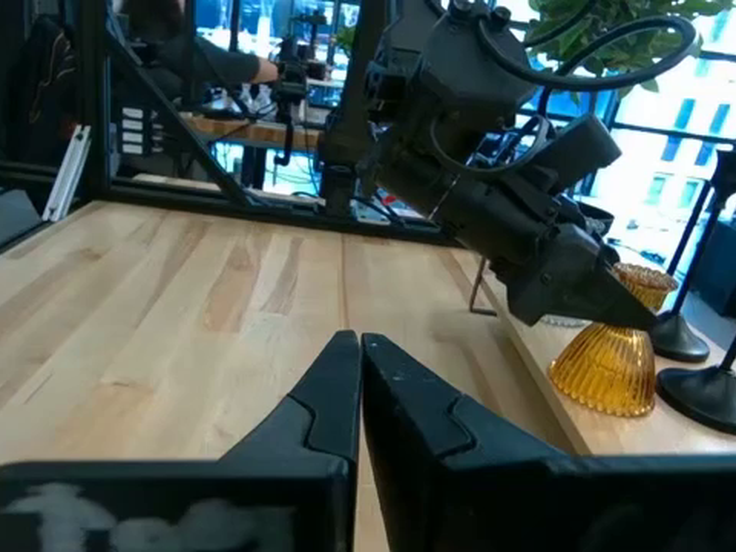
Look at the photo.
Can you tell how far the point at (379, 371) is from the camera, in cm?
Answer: I'd estimate 8.7 cm.
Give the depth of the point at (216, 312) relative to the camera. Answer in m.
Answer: Estimated at 0.476 m.
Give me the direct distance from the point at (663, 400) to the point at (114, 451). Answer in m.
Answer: It's about 0.384 m.
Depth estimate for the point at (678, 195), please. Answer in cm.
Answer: 442.4 cm, roughly.
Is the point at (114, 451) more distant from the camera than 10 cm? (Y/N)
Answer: Y
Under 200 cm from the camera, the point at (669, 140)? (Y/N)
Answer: N
